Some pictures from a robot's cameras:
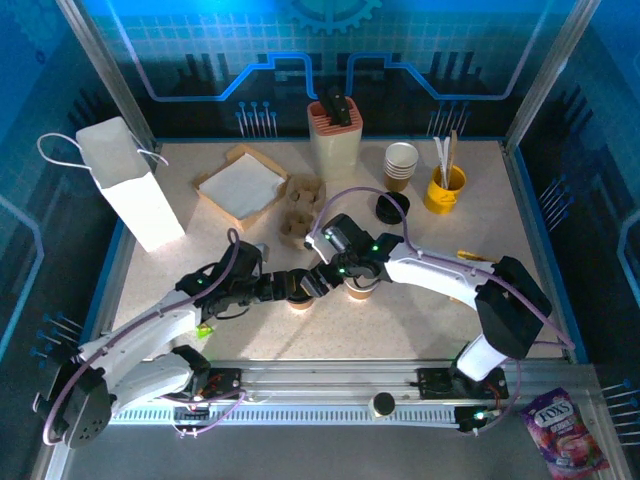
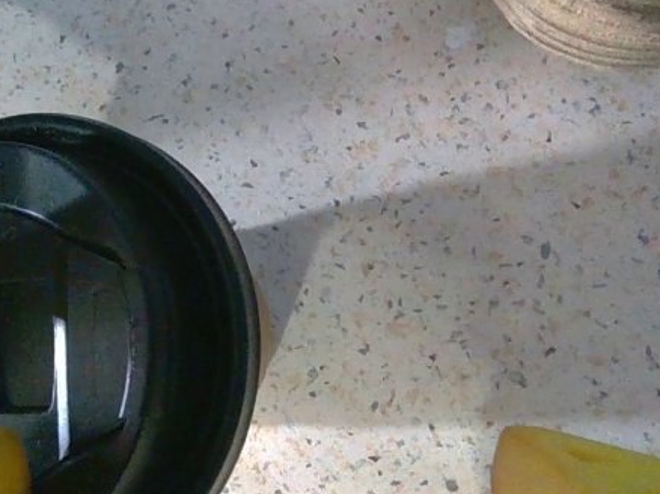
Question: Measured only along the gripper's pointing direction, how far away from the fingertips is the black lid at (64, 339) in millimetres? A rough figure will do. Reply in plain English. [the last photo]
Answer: Moving straight along its axis, the tool tip reaches the level of the black lid at (64, 339) after 6 millimetres.

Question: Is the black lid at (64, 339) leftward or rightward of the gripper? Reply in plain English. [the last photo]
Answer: The side of the gripper that the black lid at (64, 339) is on is the left.

